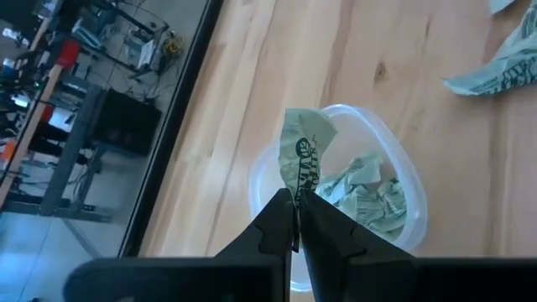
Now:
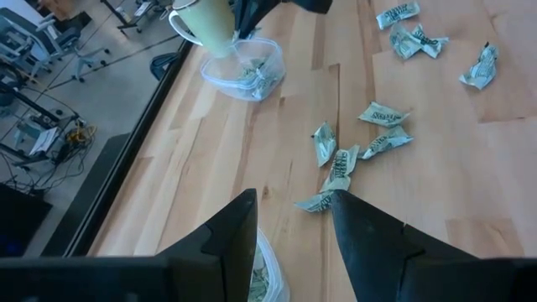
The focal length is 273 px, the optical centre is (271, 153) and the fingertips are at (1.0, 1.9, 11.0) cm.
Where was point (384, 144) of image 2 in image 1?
out of view
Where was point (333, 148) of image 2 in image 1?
out of view
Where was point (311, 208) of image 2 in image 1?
[479, 88]
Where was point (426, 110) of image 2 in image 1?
out of view
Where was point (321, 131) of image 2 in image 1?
out of view
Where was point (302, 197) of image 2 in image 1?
[457, 70]
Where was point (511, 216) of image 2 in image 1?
out of view
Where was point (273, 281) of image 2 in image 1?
[411, 207]
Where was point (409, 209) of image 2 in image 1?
out of view
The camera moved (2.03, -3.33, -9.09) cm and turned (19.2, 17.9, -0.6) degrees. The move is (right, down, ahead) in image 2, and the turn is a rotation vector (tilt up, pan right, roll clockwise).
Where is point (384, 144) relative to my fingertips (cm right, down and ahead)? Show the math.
Same point in image 1: out of view, so can't triangulate
Depth by eye ~ 27.1 cm
Right of the camera ~ 11.4 cm
Down from the camera ~ -0.9 cm
From the fingertips = (right, down, depth) - fingertips = (11.4, -0.9, 27.1) - (1.0, 1.9, 11.0) = (10.4, -2.8, 16.1) cm
Would the fingertips close on that exact spot? no
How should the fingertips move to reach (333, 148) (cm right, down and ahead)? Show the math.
Same point in image 1: out of view, so can't triangulate
Depth by eye ~ 29.3 cm
Right of the camera = (x - centre x) * depth / focal length = (333 - 271) * 29.3 / 273 = 6.7 cm
Down from the camera = (y - centre y) * depth / focal length = (148 - 153) * 29.3 / 273 = -0.5 cm
From the fingertips = (right, down, depth) - fingertips = (6.7, -0.5, 29.3) - (1.0, 1.9, 11.0) = (5.7, -2.4, 18.3) cm
Would the fingertips close on that exact spot? no
